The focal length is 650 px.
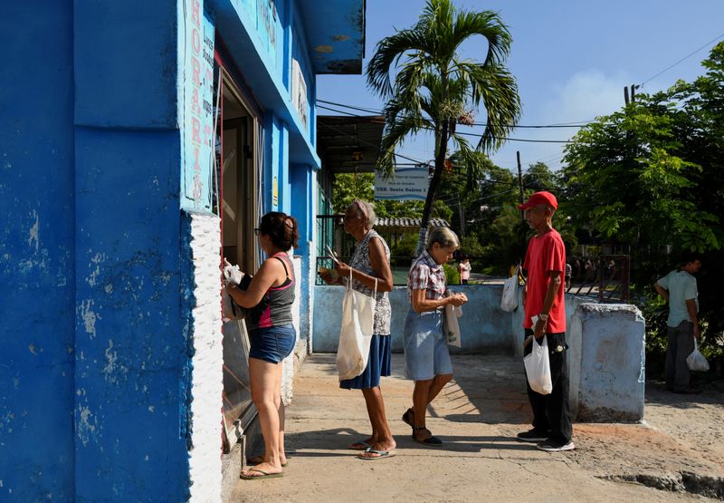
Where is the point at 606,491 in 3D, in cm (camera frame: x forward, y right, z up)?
(413, 155, -152)

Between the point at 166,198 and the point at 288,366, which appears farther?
the point at 288,366

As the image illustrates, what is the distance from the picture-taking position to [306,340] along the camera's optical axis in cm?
889

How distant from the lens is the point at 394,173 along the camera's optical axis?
13.0 meters

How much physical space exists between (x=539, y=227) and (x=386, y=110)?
274 inches

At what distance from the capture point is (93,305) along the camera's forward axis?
2.78 m

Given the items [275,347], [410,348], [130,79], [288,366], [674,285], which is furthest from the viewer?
[674,285]

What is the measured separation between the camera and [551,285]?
15.4ft

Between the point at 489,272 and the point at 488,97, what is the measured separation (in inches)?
1278

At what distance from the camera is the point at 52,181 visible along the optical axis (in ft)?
9.26

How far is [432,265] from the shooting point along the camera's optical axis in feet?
15.9

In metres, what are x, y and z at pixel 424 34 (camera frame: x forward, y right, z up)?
(11.00, 1.06, 3.65)

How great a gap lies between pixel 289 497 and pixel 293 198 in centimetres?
552

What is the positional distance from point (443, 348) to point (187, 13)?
3.02m

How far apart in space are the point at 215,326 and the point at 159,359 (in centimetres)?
40

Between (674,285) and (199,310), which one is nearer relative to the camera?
(199,310)

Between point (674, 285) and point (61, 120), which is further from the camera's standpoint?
point (674, 285)

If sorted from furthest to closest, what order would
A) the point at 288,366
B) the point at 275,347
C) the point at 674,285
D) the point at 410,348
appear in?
the point at 674,285 > the point at 288,366 > the point at 410,348 > the point at 275,347

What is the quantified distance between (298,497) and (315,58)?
7.06 metres

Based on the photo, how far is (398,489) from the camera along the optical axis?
402 centimetres

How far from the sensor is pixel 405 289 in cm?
980

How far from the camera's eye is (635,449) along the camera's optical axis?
4949 mm

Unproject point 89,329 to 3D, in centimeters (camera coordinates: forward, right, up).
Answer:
(279, -117, -33)
